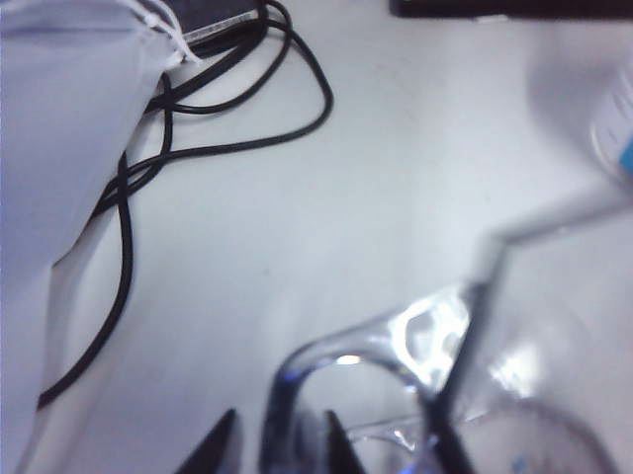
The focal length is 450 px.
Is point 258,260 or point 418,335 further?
point 258,260

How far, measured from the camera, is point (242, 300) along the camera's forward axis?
0.189 m

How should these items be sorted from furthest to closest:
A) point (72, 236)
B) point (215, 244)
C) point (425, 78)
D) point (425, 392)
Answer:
point (425, 78)
point (215, 244)
point (72, 236)
point (425, 392)

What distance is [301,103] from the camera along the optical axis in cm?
25.6

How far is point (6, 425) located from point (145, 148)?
0.145 m

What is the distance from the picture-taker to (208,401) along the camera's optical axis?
0.548ft

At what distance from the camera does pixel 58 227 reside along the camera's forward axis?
7.07 inches

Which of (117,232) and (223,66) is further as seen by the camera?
(223,66)

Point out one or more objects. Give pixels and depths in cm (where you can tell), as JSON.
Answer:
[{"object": "white bag", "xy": [59, 148], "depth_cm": 20.0}, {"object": "transparent plastic cup", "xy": [396, 341]}]

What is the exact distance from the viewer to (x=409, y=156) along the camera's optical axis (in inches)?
8.87

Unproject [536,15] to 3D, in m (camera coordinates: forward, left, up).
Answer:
(0.276, -0.130, 0.137)

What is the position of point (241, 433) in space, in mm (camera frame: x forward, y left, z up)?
(160, 29, -69)

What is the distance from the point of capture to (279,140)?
239 mm

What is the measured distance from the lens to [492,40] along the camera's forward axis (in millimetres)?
270

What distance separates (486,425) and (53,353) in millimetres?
168

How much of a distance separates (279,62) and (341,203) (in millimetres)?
118

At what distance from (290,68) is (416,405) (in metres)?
0.207

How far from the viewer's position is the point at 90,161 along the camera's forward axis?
0.199m
